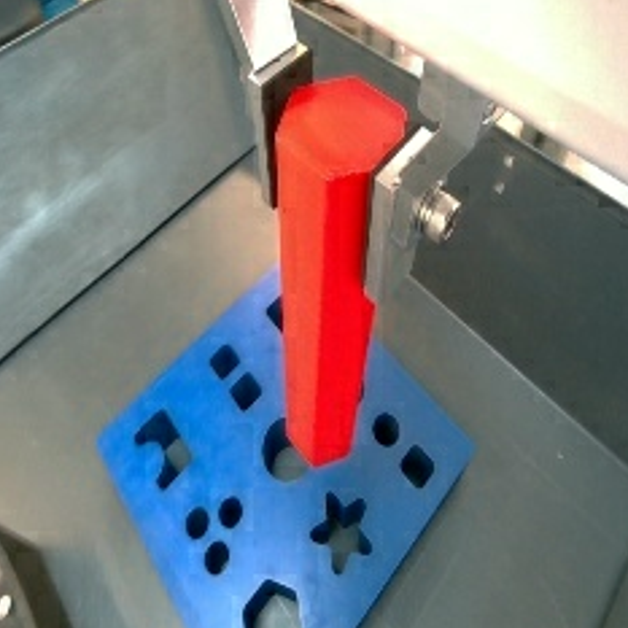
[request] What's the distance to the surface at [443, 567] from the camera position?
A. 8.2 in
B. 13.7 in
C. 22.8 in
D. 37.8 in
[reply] B
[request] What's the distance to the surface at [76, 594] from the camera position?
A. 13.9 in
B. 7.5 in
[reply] A
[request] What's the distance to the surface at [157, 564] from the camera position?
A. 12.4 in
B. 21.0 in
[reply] A
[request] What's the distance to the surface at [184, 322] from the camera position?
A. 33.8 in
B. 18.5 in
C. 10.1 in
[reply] B
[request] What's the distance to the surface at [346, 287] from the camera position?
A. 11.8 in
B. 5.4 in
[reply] B
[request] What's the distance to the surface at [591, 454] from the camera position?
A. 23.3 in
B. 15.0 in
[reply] B
